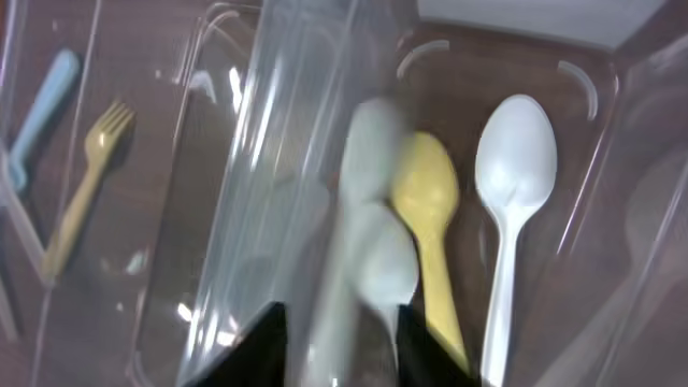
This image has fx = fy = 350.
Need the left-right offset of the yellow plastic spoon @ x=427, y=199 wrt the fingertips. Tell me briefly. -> Approximately 0.046 m right.
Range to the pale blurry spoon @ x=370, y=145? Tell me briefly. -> I'd say 0.195 m.
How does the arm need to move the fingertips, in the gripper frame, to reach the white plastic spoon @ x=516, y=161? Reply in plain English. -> 0.089 m right, 0.011 m up and 0.097 m forward in the gripper frame.
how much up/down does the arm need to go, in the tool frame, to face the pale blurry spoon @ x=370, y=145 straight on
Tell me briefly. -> Estimate: 0.014 m up.
